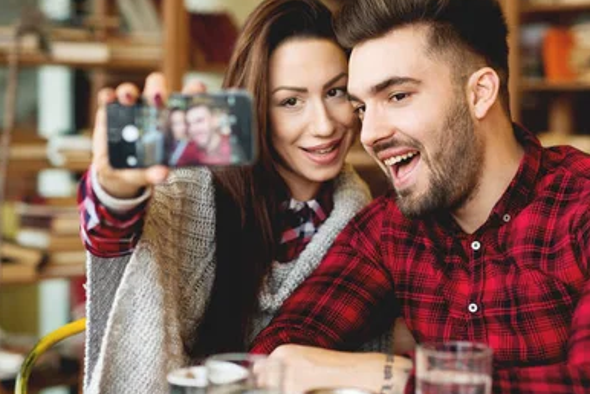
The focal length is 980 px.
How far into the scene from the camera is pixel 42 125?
4.38 m

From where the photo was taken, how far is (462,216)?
175 centimetres

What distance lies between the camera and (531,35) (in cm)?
486

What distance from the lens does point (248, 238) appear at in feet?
6.20

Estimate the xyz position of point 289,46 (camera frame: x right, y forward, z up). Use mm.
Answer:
(-10, 1903, 294)

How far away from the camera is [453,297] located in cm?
168

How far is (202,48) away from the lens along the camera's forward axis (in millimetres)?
3965

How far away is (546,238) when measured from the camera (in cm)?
159

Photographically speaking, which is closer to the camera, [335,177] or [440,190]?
[440,190]

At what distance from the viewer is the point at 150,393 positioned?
159 centimetres

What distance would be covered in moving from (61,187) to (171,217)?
278 cm

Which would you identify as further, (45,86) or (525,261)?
(45,86)

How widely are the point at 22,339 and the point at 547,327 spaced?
265 centimetres

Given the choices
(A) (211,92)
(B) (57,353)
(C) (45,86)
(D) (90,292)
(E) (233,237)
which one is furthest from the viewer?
(C) (45,86)

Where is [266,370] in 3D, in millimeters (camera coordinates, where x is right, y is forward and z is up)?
(-29, 1003, -176)

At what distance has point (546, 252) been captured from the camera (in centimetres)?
159

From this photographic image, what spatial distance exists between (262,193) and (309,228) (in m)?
0.13

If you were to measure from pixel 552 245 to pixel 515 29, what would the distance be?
3.48 meters

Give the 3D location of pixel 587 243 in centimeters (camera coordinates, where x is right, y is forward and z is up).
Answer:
(46, 151, -7)

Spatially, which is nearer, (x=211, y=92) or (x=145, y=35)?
(x=211, y=92)

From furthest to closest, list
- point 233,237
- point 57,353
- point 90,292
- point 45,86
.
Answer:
point 45,86 > point 57,353 > point 233,237 > point 90,292

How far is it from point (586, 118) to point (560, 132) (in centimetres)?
18

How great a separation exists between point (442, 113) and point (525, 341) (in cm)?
41
